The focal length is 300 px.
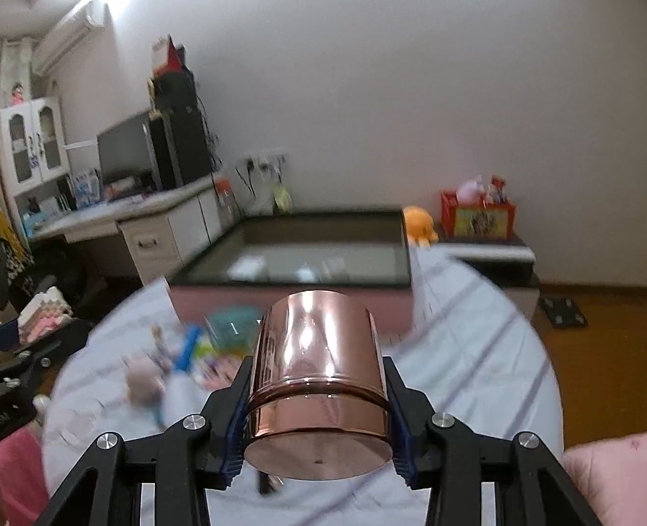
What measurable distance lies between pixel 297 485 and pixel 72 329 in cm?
17.2

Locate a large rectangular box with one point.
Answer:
(302, 266)

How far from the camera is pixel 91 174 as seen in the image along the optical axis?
1662mm

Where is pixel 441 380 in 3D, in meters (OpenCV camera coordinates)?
(0.099, 0.096, 0.226)

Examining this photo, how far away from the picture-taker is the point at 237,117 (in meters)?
1.38

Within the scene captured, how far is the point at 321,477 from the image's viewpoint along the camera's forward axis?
0.09 meters

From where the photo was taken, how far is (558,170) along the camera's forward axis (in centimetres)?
116.4

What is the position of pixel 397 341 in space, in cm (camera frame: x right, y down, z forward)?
(7.2, 7.5, 27.9)

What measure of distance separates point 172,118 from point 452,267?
129.8 centimetres

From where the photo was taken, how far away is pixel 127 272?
2.08 meters

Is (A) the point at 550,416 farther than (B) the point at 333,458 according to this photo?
Yes

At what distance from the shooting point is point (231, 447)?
6.6 cm

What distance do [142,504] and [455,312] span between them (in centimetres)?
34.3

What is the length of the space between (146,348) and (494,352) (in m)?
0.37

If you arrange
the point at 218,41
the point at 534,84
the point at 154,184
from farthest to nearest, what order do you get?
the point at 154,184
the point at 218,41
the point at 534,84

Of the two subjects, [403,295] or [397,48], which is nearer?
[403,295]

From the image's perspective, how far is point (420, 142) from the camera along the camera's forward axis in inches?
50.73

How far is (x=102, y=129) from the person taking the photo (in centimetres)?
151.8

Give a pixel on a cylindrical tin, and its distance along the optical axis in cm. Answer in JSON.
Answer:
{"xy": [320, 385], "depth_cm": 8.0}
